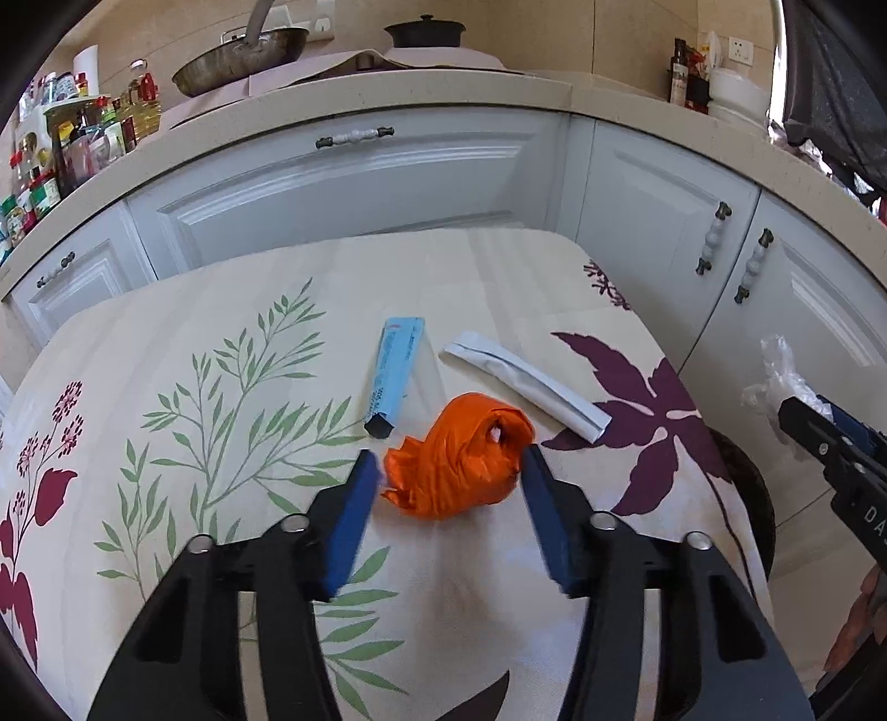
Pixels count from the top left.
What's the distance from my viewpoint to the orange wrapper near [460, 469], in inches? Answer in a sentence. Relative to the camera, the orange wrapper near [460, 469] sits at a depth of 4.2 inches.
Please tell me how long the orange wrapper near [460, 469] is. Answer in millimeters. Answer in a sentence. The actual length of the orange wrapper near [460, 469] is close to 54 millimeters.
